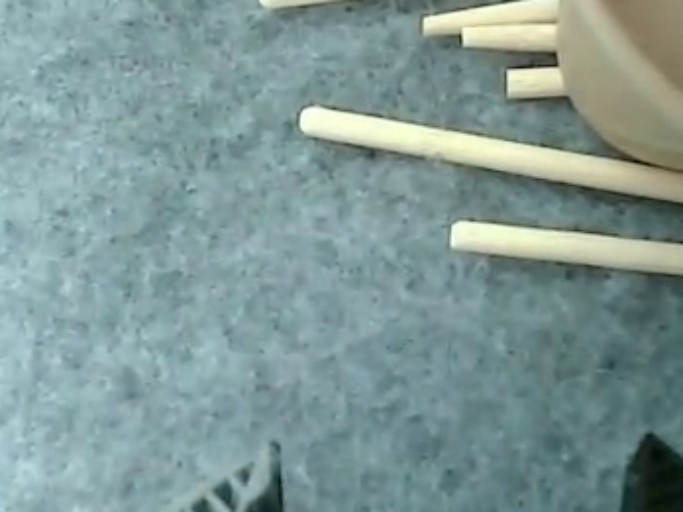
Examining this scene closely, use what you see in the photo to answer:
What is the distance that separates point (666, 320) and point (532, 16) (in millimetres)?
65

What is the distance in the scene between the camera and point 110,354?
171 mm

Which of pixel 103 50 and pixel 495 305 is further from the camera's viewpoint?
pixel 103 50

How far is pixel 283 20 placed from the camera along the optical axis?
0.620ft

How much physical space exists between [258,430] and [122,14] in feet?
0.309

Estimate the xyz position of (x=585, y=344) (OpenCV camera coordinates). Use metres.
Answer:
(0.045, 0.016, 0.160)

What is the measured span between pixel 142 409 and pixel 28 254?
0.040 metres

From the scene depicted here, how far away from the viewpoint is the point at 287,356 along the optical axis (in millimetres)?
166

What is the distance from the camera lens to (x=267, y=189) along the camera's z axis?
0.177 m

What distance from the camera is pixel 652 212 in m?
0.166

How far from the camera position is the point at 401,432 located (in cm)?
15.9

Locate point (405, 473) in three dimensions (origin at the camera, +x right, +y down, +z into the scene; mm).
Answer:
(11, 39, 156)

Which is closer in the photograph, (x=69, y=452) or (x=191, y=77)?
(x=69, y=452)

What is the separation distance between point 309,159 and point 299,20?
0.103 feet

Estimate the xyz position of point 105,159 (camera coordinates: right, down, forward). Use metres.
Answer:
(-0.048, -0.019, 0.184)

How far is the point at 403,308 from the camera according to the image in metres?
0.166

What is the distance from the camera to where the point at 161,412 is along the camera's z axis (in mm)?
166

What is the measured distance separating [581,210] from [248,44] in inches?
3.01

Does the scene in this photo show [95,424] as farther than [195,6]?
No

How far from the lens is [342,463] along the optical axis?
6.24 inches
